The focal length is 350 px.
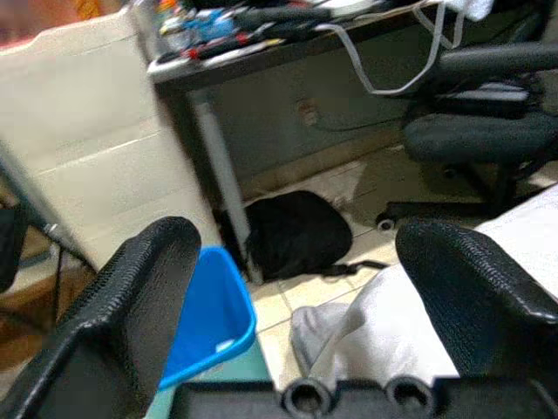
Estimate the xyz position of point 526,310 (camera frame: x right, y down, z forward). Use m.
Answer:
(0.043, 0.018, 0.061)

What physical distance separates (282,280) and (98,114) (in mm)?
653

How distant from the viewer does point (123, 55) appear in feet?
2.033

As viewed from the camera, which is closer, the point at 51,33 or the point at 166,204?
the point at 51,33

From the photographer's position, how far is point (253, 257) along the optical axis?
0.975 m

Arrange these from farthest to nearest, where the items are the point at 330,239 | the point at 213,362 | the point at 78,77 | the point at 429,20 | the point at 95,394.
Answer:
the point at 330,239
the point at 429,20
the point at 78,77
the point at 213,362
the point at 95,394

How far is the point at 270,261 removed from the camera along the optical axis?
999 mm

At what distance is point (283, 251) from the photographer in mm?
1002

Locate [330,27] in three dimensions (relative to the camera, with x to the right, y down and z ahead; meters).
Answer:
(0.096, -0.327, 0.649)

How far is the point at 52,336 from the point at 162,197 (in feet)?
2.473

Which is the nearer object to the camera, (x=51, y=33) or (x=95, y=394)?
(x=95, y=394)

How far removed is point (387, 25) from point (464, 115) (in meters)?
0.307

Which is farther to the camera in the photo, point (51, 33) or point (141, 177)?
point (141, 177)

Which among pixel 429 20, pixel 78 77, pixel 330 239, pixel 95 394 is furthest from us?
pixel 330 239

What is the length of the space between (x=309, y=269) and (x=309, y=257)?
3.7cm

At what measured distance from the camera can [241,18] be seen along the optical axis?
69.7 cm

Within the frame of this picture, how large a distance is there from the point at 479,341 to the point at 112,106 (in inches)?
27.82

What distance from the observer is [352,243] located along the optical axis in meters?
1.048

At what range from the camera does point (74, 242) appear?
769 millimetres

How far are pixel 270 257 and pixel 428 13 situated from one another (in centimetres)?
68.7

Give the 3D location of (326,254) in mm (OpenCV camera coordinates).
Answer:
(141, 142, 1026)

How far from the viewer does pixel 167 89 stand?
24.71 inches

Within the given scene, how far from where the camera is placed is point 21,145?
633 millimetres
